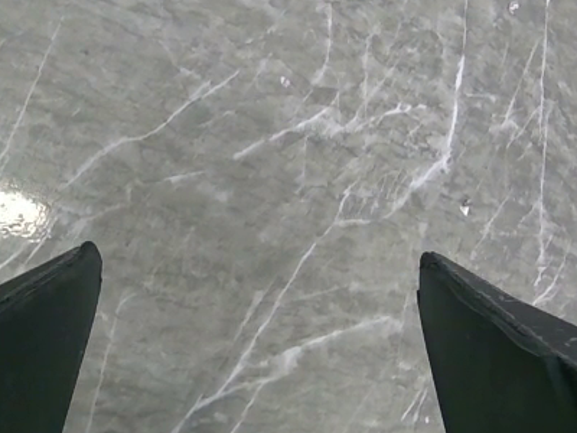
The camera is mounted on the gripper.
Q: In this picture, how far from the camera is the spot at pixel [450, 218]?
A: Roughly 17.2 in.
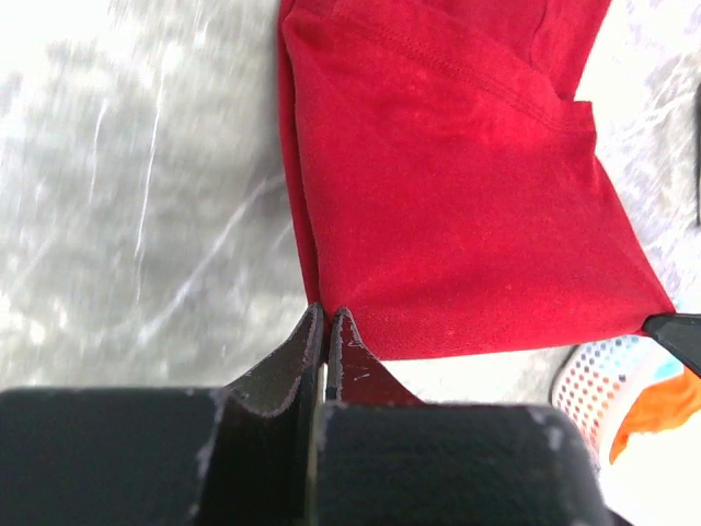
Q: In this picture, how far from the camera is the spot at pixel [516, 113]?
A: Roughly 10.7 in.
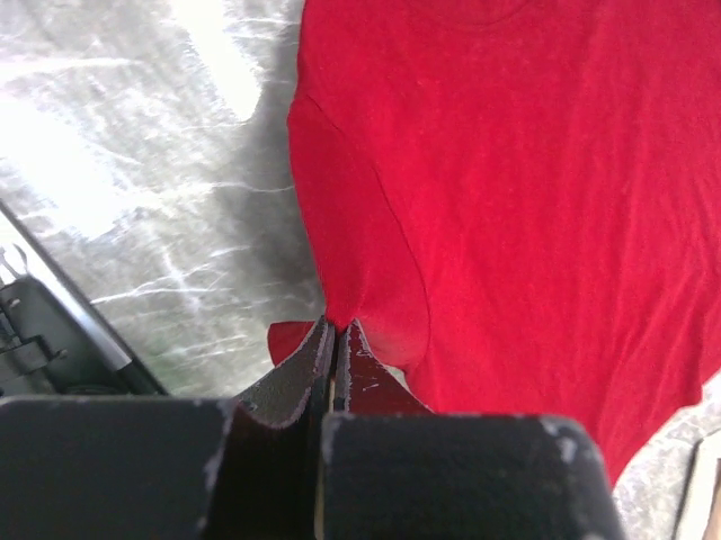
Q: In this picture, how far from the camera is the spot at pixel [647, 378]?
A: Roughly 17.5 in.
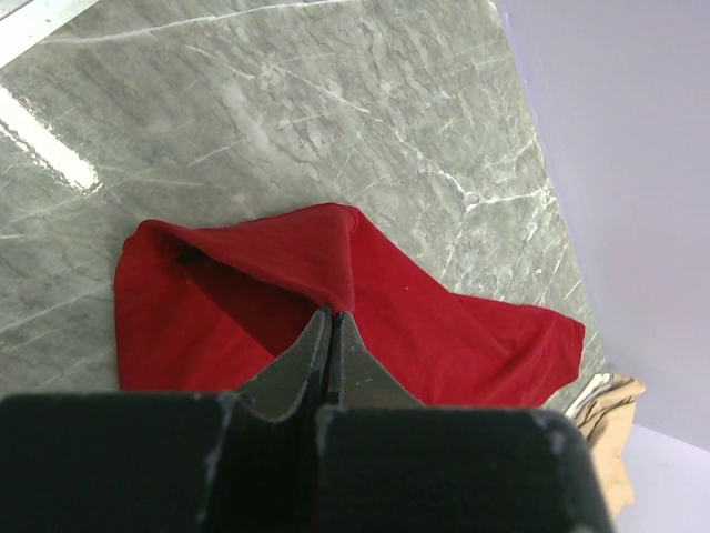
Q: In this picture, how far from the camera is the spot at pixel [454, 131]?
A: Roughly 17.1 in.
